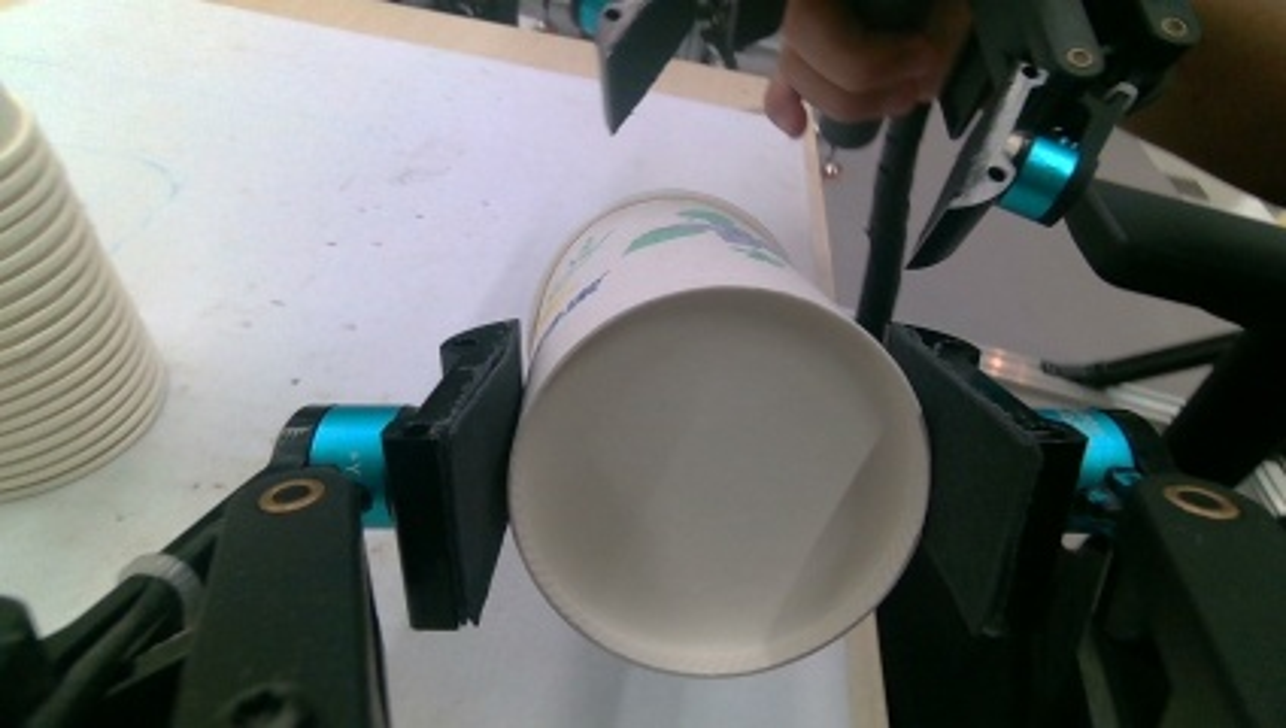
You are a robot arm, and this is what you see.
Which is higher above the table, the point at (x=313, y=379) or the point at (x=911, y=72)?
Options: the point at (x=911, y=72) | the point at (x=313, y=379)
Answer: the point at (x=911, y=72)
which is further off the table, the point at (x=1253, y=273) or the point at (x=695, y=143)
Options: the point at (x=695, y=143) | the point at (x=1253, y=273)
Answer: the point at (x=1253, y=273)
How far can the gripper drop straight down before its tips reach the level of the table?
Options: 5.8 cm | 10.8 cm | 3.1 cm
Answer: 10.8 cm
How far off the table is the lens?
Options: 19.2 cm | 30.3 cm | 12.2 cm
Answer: 19.2 cm
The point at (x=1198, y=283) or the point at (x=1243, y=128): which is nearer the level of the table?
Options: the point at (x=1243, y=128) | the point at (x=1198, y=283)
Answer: the point at (x=1198, y=283)
